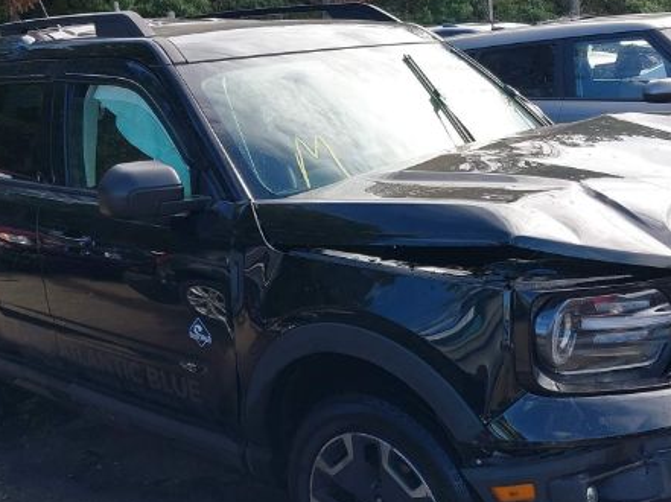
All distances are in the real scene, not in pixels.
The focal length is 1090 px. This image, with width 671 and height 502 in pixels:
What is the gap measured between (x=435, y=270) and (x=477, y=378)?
0.33m

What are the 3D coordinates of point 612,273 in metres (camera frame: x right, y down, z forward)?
(0.74, 0.06, 2.89)

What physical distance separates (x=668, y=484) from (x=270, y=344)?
4.35 ft

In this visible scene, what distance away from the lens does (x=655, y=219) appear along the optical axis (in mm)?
3006

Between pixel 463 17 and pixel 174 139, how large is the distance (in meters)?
30.9

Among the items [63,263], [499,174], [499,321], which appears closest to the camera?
[499,321]

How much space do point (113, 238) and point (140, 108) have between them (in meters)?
0.49

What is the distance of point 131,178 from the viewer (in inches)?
140

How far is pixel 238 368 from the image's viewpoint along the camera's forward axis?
12.1 ft

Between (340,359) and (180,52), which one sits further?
(180,52)

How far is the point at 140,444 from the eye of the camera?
536cm

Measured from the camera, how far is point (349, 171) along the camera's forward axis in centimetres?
384

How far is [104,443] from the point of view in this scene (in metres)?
5.45

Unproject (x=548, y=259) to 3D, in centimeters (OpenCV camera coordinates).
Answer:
(57, 2, 289)

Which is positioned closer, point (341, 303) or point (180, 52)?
point (341, 303)

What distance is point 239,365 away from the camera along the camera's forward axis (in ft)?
12.0

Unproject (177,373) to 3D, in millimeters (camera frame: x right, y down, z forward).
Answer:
(-577, 448, 3986)

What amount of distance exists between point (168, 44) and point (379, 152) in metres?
0.87

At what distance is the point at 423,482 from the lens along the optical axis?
10.3ft

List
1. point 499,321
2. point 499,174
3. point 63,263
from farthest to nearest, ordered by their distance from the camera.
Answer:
1. point 63,263
2. point 499,174
3. point 499,321

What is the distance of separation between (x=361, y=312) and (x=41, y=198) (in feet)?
6.34

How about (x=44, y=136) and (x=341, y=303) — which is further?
(x=44, y=136)

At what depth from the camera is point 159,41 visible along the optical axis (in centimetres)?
408
